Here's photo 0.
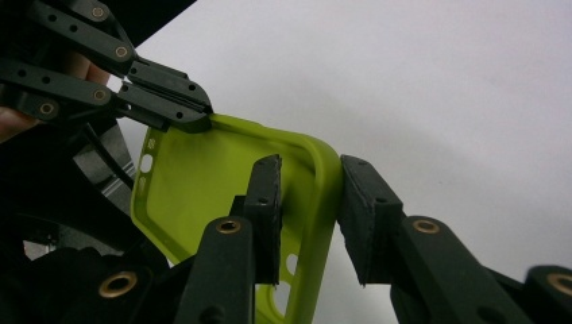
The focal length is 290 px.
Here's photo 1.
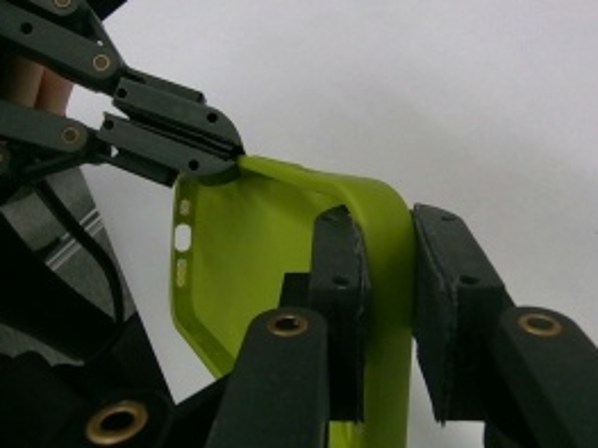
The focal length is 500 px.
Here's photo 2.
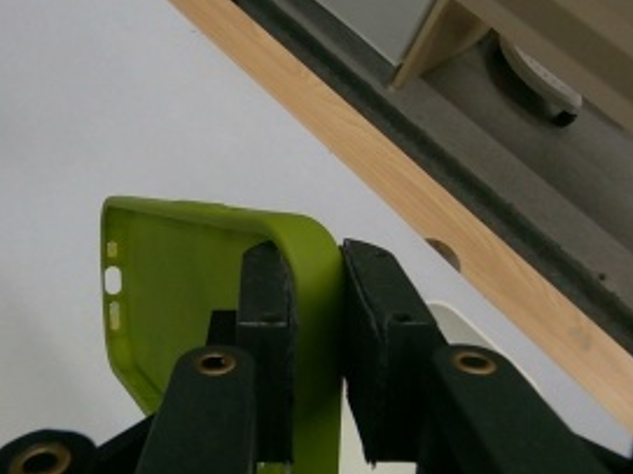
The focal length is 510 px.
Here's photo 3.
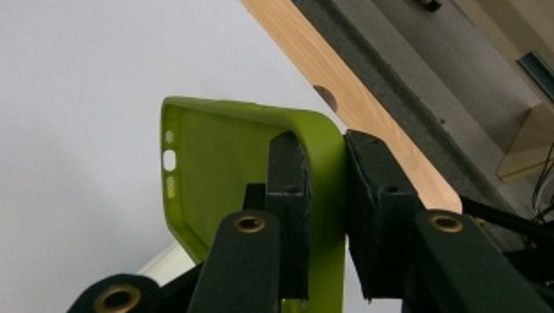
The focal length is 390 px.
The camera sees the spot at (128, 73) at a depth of 38.8 centimeters.
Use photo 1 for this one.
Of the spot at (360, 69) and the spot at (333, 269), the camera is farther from the spot at (360, 69).
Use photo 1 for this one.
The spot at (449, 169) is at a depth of 23.9 centimeters.
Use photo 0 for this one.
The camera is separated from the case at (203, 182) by 15.4 centimeters.
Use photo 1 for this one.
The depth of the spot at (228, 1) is 41.4 centimeters.
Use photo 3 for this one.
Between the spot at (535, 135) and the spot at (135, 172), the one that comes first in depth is the spot at (135, 172).
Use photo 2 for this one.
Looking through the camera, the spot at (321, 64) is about 167.2 centimeters away.
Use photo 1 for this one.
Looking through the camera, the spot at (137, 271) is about 30.5 centimeters away.
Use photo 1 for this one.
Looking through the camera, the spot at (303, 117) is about 30.5 centimeters away.
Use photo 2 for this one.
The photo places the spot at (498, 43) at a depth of 202.1 centimeters.
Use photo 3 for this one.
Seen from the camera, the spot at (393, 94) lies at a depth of 146.5 centimeters.
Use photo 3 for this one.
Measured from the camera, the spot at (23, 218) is 30.9 centimeters away.
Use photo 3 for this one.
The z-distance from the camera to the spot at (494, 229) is 140.3 centimeters.
